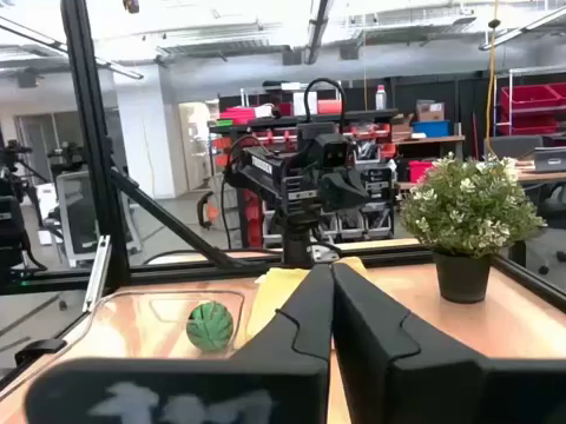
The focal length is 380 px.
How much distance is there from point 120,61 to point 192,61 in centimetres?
89.5

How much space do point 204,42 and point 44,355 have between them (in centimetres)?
455.3

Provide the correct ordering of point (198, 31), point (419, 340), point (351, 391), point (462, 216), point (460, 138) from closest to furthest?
1. point (419, 340)
2. point (351, 391)
3. point (462, 216)
4. point (460, 138)
5. point (198, 31)

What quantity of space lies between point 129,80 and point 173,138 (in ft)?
2.94

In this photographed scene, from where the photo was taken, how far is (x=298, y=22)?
4148 millimetres

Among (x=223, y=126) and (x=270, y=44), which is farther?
(x=270, y=44)

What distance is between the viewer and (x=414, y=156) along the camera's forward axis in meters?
3.57

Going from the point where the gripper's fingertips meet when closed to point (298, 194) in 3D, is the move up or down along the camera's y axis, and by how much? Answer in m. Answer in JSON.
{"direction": "up", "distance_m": 0.047}

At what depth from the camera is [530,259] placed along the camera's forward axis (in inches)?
110.30

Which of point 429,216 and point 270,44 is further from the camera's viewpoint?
point 270,44

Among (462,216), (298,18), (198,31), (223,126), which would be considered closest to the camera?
(462,216)

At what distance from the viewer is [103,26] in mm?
3952

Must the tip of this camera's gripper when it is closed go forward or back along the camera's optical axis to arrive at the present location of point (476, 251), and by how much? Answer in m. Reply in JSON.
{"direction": "forward", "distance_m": 0.387}

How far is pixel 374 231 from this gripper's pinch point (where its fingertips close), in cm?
219.6

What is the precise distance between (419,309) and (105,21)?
4421mm

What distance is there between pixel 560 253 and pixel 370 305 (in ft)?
11.26

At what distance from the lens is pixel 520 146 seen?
266.9cm

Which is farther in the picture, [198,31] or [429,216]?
[198,31]

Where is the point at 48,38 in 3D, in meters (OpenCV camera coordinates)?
(-2.441, -1.815, 4.017)

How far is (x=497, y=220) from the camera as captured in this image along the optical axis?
0.48 meters

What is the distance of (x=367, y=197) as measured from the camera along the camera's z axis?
0.54 metres

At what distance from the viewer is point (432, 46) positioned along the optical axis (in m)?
4.41

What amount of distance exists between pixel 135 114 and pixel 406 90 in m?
3.30

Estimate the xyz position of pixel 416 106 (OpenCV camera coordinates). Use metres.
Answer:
(1.250, -0.984, 3.531)

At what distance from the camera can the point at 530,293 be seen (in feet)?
1.85

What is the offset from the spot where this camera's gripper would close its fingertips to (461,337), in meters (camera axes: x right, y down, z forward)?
(0.211, 0.139, 0.362)

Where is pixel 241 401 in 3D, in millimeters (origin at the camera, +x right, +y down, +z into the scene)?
(-4, 18, 36)
